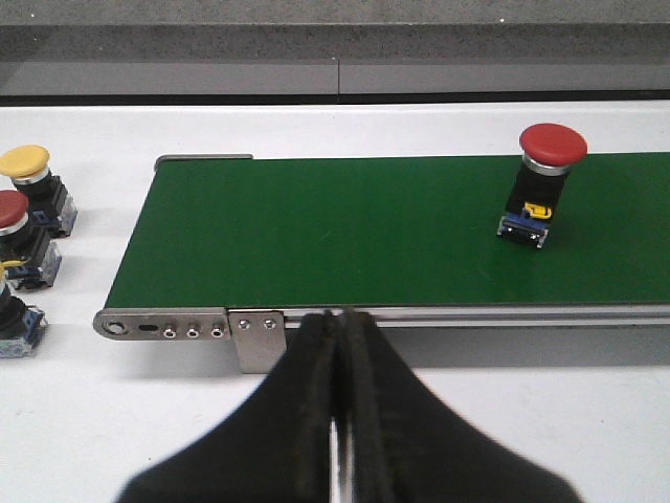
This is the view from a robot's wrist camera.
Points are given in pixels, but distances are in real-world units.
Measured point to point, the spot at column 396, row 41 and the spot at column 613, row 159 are 254 millimeters apart.
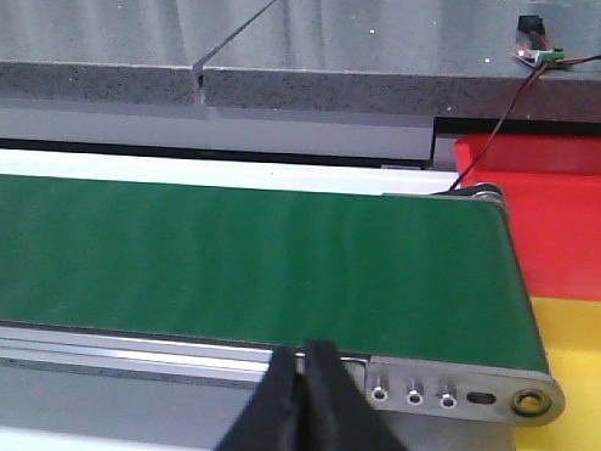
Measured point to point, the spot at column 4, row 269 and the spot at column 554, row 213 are 401 millimeters apart.
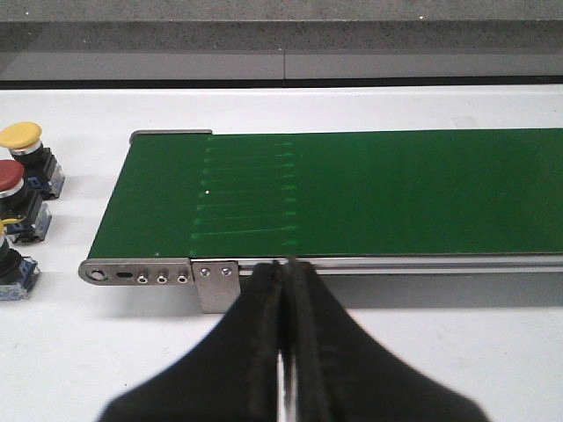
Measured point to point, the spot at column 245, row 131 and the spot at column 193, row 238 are 238 millimeters apart.
